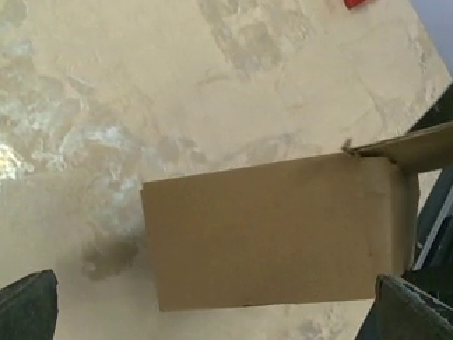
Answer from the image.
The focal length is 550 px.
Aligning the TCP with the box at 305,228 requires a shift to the right.
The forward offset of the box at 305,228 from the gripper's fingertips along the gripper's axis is 6 cm.
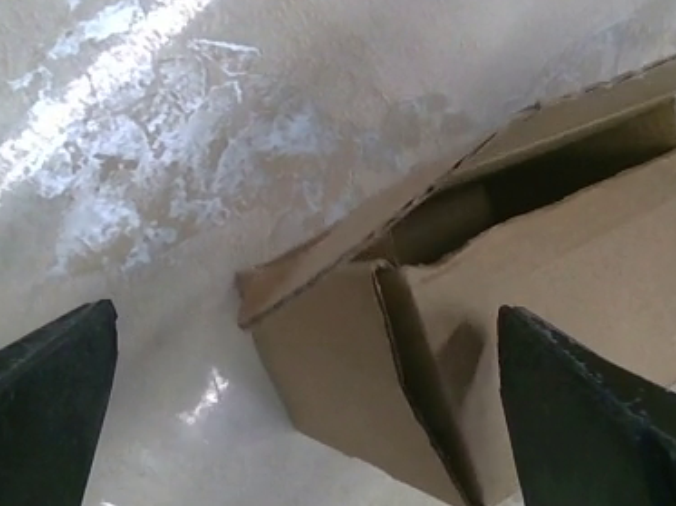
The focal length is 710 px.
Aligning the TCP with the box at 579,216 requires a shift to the right.
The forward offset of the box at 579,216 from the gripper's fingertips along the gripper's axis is 3 cm.
